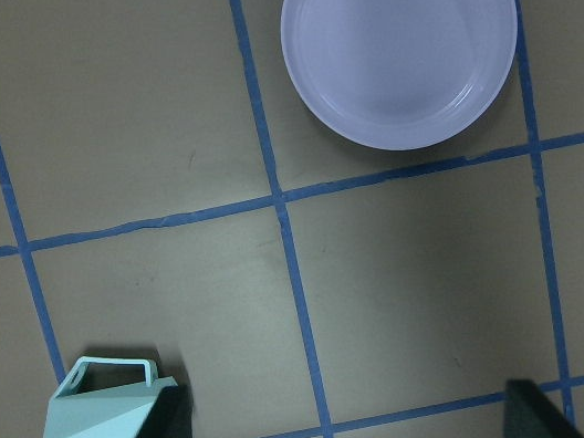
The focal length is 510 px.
(1) How far is the cup at (103, 420) from me, looking through this camera? Round it.
Solution: That's 45 cm.
(2) Camera-to-spot at pixel (373, 42) range? Round it.
Solution: 45 cm.
(3) Quick check: how far is the spot at pixel (121, 212) from the cup at (103, 420)? Round it.
Solution: Roughly 18 cm in a straight line.
